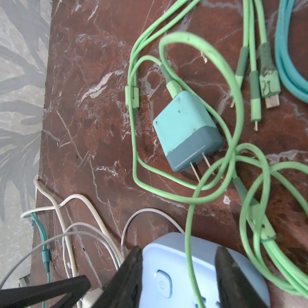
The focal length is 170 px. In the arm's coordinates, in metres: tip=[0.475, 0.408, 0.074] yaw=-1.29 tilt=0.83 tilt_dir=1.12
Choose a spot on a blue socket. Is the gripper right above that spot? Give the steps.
Blue socket: at (205, 266)
Going straight down, the gripper lands at: (189, 244)
Gap right in the picture ~ 0.004 m
Gap up in the picture ~ -0.015 m
Picture right, in the arm's axes = (cos(yaw), sin(yaw)) = (cos(-1.29), sin(-1.29)) = (0.277, -0.961)
Picture up, in the arm's axes = (-sin(yaw), cos(yaw)) = (0.961, 0.277)
Move = gap right * picture right + gap up * picture up = 0.004 * (0.277, -0.961) + (-0.015) * (0.961, 0.277) = (-0.013, -0.008) m
New position = tip + move = (0.475, 0.408) + (-0.013, -0.008) = (0.462, 0.400) m
Length of the move = sqrt((-0.013)**2 + (-0.008)**2) = 0.015 m
Lined up (within 0.02 m)? 0.015 < 0.02, so yes
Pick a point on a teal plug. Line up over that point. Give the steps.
Teal plug: at (184, 130)
Going straight down, the gripper lands at: (189, 244)
Gap right in the picture ~ -0.013 m
Gap up in the picture ~ 0.068 m
Picture right, in the arm's axes = (cos(yaw), sin(yaw)) = (cos(-1.29), sin(-1.29)) = (0.277, -0.961)
Picture up, in the arm's axes = (-sin(yaw), cos(yaw)) = (0.961, 0.277)
Move = gap right * picture right + gap up * picture up = -0.013 * (0.277, -0.961) + 0.068 * (0.961, 0.277) = (0.062, 0.031) m
New position = tip + move = (0.475, 0.408) + (0.062, 0.031) = (0.537, 0.439) m
Length of the move = sqrt(0.062**2 + 0.031**2) = 0.069 m
Lined up to begin with (within 0.02 m)? 0.069 >= 0.02, so no
